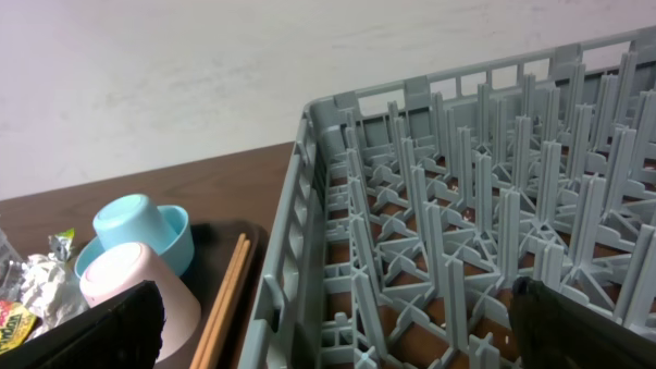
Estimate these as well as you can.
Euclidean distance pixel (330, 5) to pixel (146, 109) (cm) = 35.6
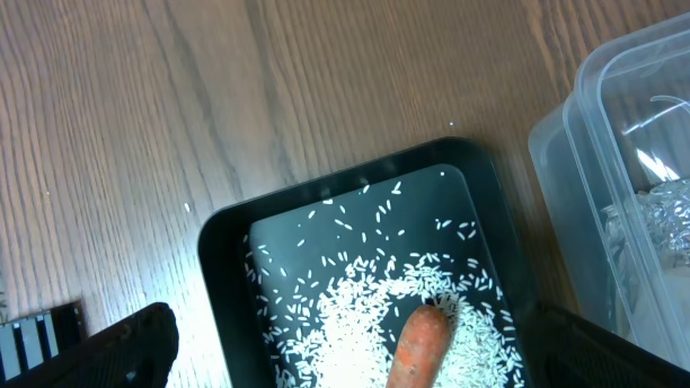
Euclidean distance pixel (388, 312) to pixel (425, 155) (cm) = 10.9
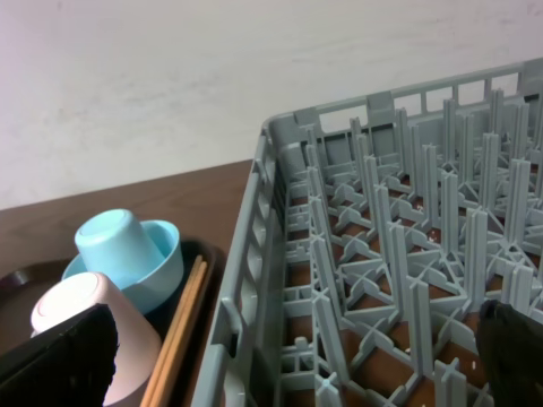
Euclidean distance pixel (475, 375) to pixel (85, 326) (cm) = 24.6
